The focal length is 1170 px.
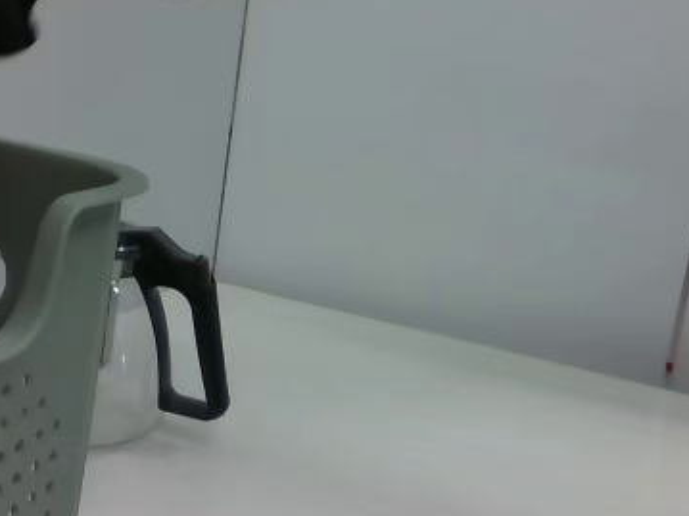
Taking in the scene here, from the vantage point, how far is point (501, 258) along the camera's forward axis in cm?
98.7

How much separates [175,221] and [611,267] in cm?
35.7

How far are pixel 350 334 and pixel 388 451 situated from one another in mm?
234

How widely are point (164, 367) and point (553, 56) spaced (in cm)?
45.3

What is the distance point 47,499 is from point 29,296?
0.077 meters

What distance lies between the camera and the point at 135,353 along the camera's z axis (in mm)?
682

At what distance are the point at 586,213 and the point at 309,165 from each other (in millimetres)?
233

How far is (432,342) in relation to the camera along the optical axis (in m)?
0.939

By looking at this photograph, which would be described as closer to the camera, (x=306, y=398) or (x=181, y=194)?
(x=306, y=398)

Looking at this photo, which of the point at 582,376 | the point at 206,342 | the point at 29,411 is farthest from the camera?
the point at 582,376

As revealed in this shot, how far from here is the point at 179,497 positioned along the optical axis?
1.955ft

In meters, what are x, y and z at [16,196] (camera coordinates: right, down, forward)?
(-0.118, -0.022, 0.412)

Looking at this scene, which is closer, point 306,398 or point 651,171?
point 306,398

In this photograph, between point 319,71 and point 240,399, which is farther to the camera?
point 319,71

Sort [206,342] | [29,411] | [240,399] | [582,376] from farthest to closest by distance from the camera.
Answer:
[582,376] → [240,399] → [206,342] → [29,411]

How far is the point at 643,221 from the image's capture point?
0.954 meters

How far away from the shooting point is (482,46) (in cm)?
95.7

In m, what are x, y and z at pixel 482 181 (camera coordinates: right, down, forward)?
(0.114, -0.064, 0.978)

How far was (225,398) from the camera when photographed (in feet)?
2.137

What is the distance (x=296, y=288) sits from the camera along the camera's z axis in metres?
1.035

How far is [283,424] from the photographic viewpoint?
0.717 meters

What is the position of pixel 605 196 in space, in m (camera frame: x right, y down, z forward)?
(0.208, -0.050, 0.957)

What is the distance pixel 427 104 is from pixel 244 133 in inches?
6.41
